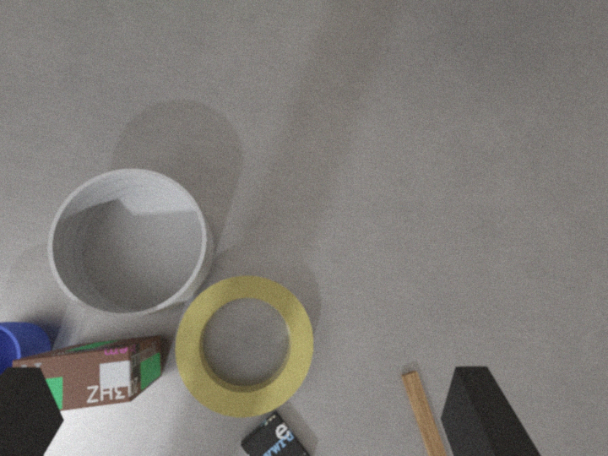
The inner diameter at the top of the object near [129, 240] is 10.6 centimetres.
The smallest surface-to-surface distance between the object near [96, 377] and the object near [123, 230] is 1.8 centimetres.
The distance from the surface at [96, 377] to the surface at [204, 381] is 8.7 centimetres.
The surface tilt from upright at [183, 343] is 90°.
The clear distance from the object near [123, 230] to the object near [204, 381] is 0.6 centimetres.
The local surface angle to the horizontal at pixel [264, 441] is 0°.
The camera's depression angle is 77°.
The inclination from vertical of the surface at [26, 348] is 1°.
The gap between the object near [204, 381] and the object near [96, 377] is 1.6 centimetres.
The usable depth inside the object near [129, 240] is 5.1 centimetres.
